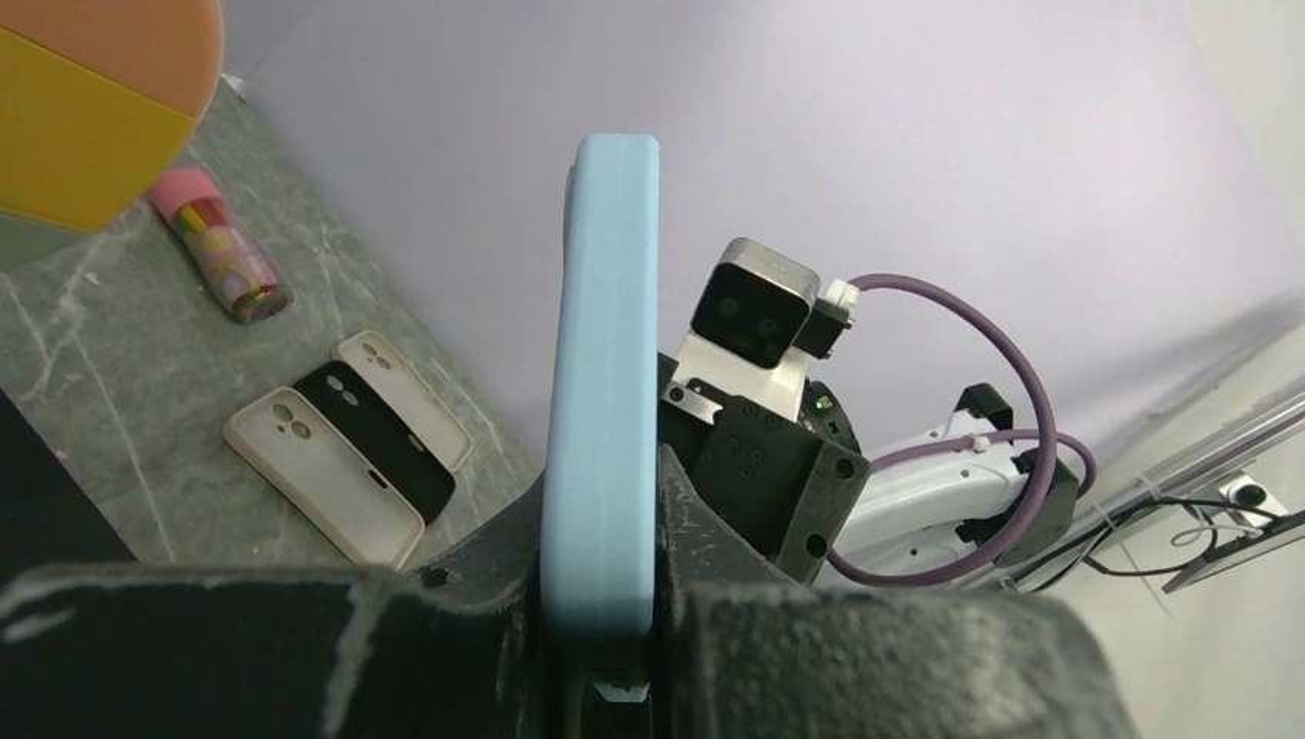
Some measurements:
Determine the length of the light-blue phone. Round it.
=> approximately 7 cm
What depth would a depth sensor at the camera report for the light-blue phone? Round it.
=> approximately 8 cm
